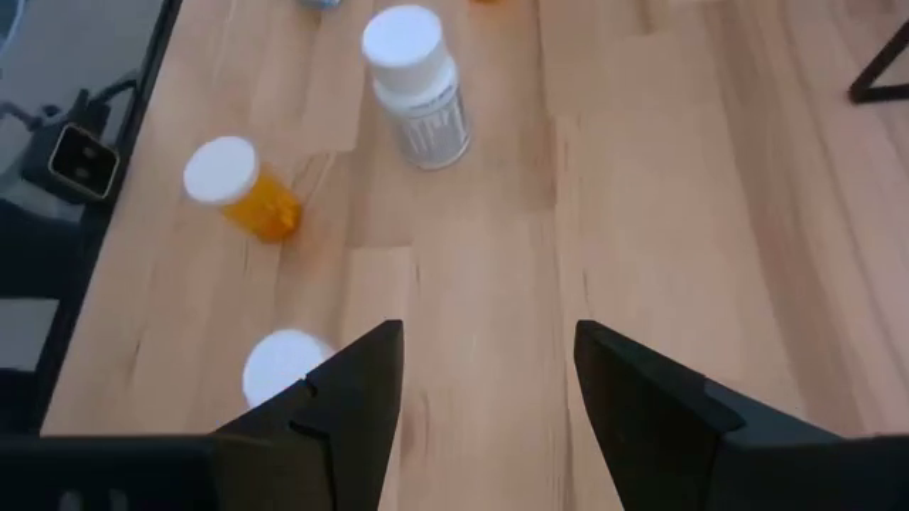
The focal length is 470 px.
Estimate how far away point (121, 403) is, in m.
0.295
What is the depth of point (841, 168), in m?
0.272
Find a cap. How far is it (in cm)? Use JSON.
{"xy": [222, 165], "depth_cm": 26.6}
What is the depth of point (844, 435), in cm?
22.4
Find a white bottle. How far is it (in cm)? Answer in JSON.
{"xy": [405, 51], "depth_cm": 23.8}
